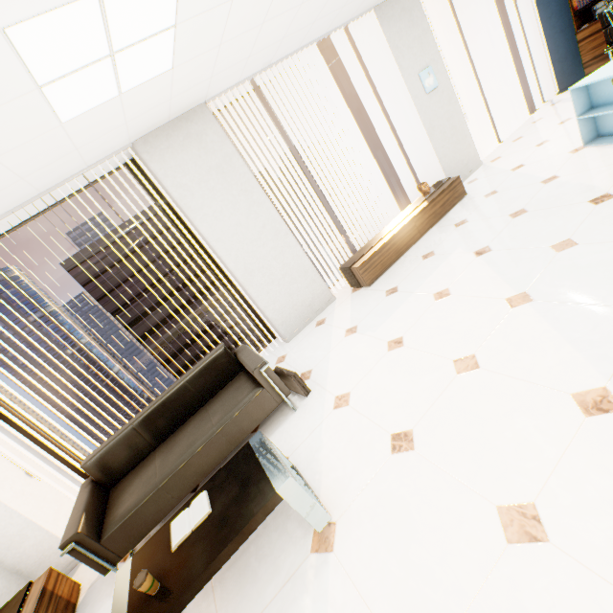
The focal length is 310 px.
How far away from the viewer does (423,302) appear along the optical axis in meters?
3.22

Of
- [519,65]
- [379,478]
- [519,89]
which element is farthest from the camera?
[519,89]

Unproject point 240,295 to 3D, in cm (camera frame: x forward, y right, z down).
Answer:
(445, -95, -16)

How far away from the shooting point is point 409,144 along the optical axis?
5.47 meters

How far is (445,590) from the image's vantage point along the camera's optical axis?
134 centimetres

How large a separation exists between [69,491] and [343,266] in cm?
431

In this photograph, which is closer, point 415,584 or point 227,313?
point 415,584

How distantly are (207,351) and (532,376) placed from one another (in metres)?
61.6

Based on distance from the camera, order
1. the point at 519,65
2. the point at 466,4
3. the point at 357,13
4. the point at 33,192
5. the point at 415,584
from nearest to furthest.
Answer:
the point at 415,584
the point at 33,192
the point at 357,13
the point at 519,65
the point at 466,4

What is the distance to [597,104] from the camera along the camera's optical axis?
3699 millimetres

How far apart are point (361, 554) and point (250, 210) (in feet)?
11.9

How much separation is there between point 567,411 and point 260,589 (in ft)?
6.59

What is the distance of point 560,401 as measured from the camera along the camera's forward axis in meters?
1.69

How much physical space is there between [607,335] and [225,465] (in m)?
2.58

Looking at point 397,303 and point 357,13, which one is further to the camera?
point 357,13

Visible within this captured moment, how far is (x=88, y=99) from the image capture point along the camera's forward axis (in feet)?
7.32

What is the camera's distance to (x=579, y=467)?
1.42 meters

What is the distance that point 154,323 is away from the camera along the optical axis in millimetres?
54969

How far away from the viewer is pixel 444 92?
521 centimetres

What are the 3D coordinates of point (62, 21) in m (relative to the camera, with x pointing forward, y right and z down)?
(1.57, -1.25, -1.46)

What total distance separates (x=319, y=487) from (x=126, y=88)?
335 centimetres

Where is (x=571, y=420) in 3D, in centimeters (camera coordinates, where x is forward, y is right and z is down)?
(158, 137, 59)

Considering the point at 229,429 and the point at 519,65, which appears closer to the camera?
the point at 229,429
